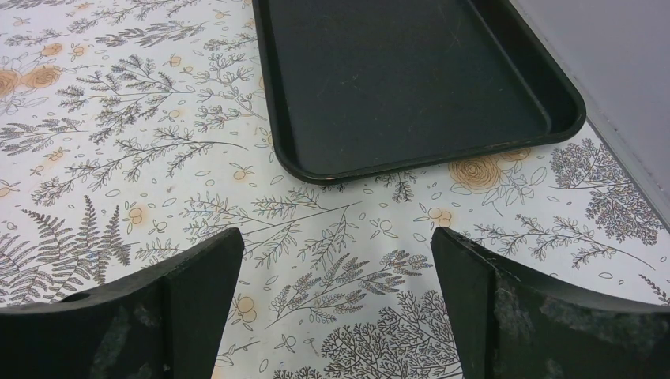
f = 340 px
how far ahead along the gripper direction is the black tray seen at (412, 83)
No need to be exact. 19 centimeters
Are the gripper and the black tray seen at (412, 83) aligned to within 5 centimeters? nope
